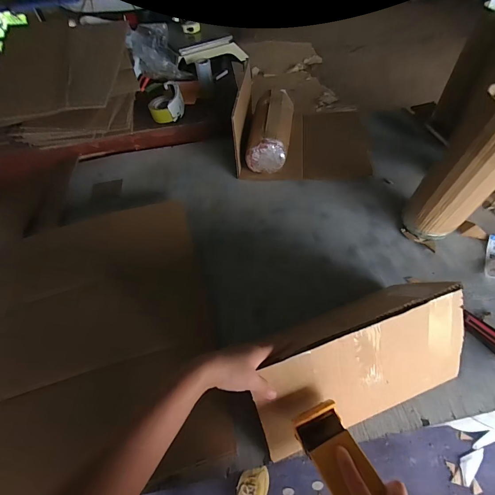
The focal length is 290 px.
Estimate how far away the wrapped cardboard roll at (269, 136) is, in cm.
92.0
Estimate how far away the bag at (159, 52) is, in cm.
111.8
